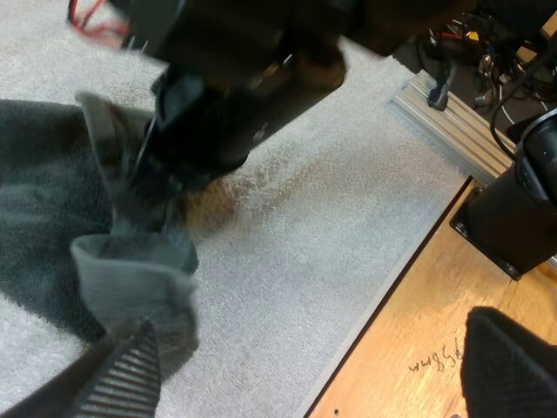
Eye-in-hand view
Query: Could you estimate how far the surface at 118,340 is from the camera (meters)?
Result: 0.088 meters
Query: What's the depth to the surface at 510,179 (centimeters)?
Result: 49.0 centimeters
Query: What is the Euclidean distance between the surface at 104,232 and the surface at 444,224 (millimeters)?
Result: 327 millimeters
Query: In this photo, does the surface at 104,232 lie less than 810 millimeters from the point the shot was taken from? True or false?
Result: True
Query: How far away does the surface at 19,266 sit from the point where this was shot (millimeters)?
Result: 367 millimeters
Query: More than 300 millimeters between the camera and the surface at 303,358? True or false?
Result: True
